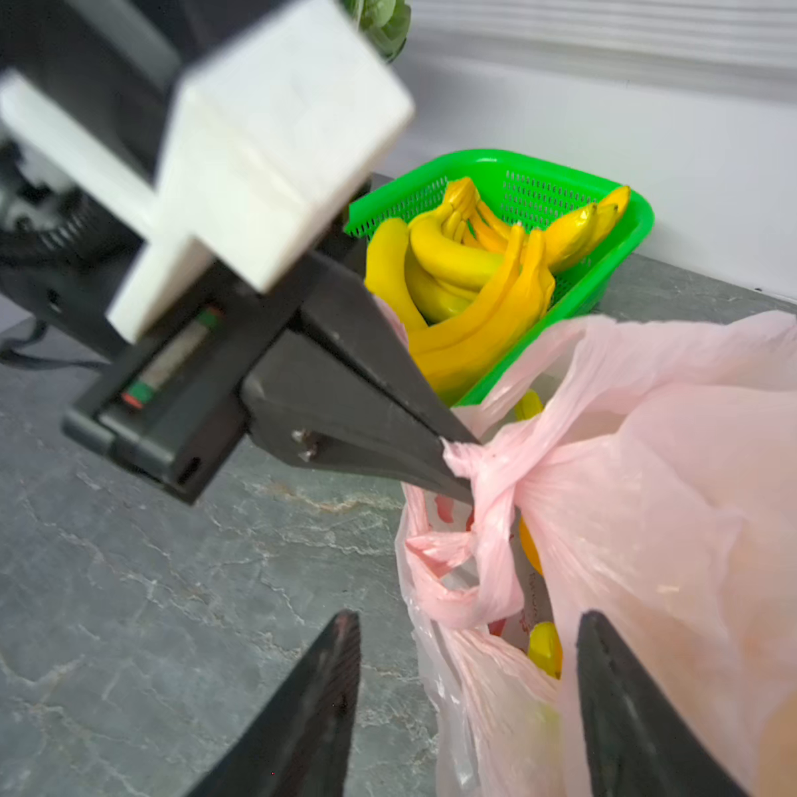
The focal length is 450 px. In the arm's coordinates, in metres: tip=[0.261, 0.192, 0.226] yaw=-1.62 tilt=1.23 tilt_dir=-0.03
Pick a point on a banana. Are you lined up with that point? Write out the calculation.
Banana: pixel (388, 247)
Spot straight below the gripper: (488, 771)
Error right in the picture ≈ -0.077 m
Error up in the picture ≈ 0.337 m
Picture right, in the arm's axes = (cos(yaw), sin(yaw)) = (cos(-1.62), sin(-1.62)) = (-0.049, -0.999)
Picture up, in the arm's axes = (-sin(yaw), cos(yaw)) = (0.999, -0.049)
Move = error right * picture right + error up * picture up = -0.077 * (-0.049, -0.999) + 0.337 * (0.999, -0.049) = (0.340, 0.060) m
Goal = tip + move = (0.261, 0.192) + (0.340, 0.060) = (0.601, 0.252) m
Distance to move = sqrt(0.340^2 + 0.060^2) = 0.345 m
Lined up (within 0.02 m)? 0.345 >= 0.02, so no
